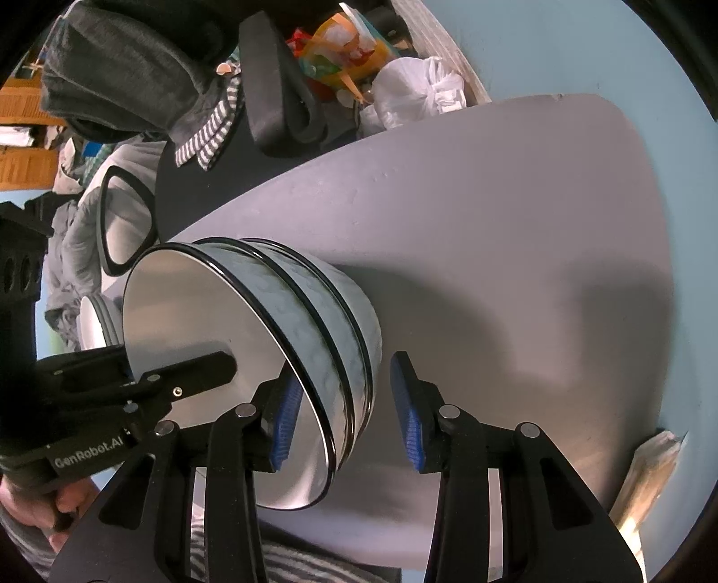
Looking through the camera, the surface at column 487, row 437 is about 6.2 cm away.
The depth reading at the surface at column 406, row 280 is 13.7 cm.
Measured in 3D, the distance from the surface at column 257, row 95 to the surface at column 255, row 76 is 3.1 cm.
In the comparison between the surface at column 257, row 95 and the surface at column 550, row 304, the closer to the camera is the surface at column 550, row 304.
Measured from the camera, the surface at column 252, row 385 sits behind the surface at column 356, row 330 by 3.7 cm.
